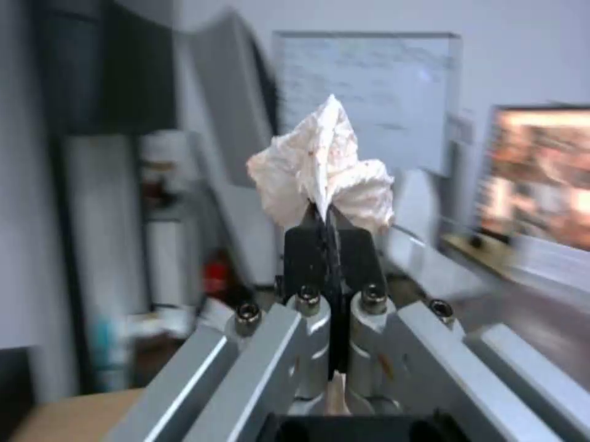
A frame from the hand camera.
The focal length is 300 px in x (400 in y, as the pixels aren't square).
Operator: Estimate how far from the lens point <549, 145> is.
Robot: 108.8 cm.
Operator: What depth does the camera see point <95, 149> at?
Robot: 82.8 cm.
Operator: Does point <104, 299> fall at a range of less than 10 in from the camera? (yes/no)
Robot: No.
